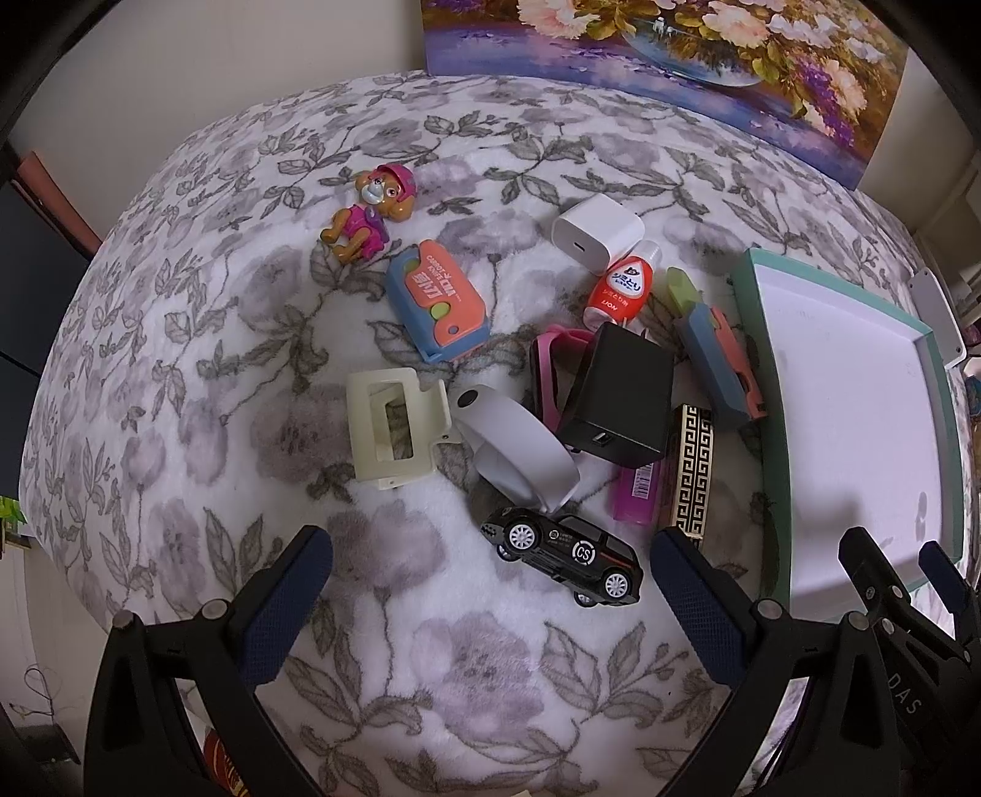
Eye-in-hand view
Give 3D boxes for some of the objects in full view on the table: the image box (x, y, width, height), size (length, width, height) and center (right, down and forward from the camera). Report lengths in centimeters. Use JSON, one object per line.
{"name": "blue and orange toy", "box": [674, 302, 92, 127], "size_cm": [6.6, 3.7, 2.8], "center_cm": [11.8, -1.6, 17.3]}

